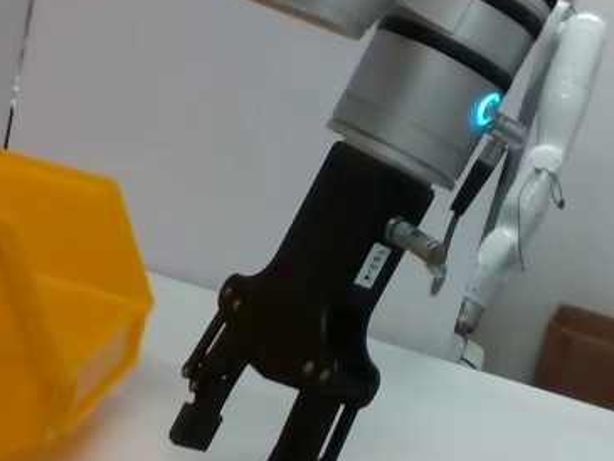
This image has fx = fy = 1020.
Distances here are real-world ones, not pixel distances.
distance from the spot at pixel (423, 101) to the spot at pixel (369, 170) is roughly 3.0 cm
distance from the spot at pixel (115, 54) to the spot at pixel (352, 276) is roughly 51.5 cm
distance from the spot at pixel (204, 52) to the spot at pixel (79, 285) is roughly 32.3 cm
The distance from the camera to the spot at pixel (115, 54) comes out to 82.8 cm.
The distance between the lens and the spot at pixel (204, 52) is 81.7 cm.
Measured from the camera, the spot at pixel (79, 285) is 54.4 cm away.
